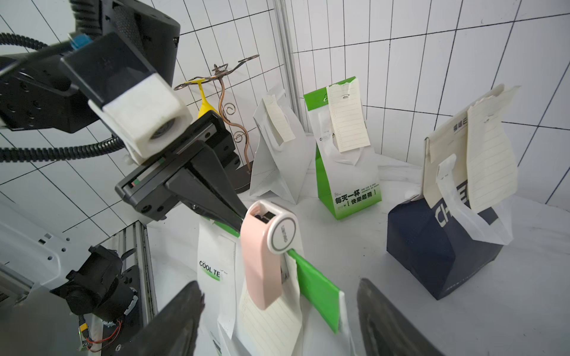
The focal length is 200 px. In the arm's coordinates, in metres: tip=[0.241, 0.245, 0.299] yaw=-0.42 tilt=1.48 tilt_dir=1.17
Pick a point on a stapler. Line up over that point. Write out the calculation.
Stapler: at (261, 261)
Going straight down, the gripper lands: below the picture
Gap right in the picture: about -0.013 m
Gap up in the picture: about 0.027 m
Picture right, in the arm's axes = (cos(yaw), sin(yaw)) = (cos(-0.42), sin(-0.42)) = (0.913, -0.408)
Picture up, in the arm's axes = (-sin(yaw), cos(yaw)) = (0.408, 0.913)
Move = gap right * picture right + gap up * picture up = -0.013 * (0.913, -0.408) + 0.027 * (0.408, 0.913) = (-0.001, 0.030) m
Target = tip + move = (0.241, 0.245) + (-0.001, 0.030) = (0.240, 0.275) m
Distance to move = sqrt((-0.001)^2 + 0.030^2) = 0.030 m
Lined up before the move (within 0.02 m)? 0.030 >= 0.02, so no
